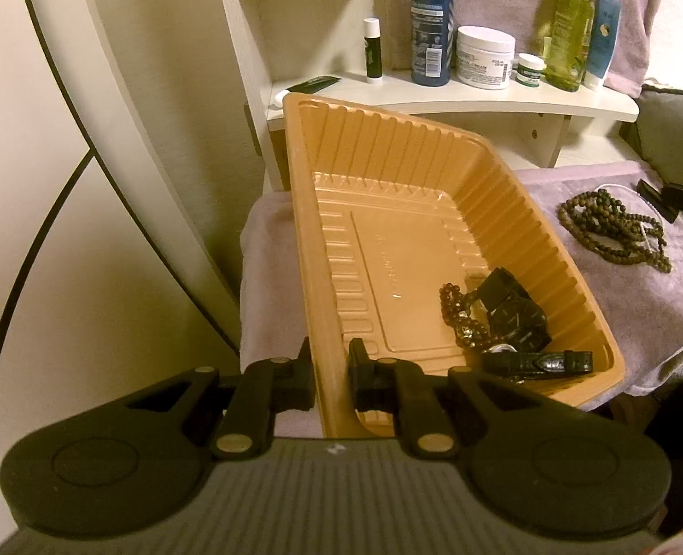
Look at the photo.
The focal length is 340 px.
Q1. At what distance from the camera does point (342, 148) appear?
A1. approximately 287 millimetres

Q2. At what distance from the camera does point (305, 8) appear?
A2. approximately 275 millimetres

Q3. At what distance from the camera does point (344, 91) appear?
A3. approximately 312 millimetres

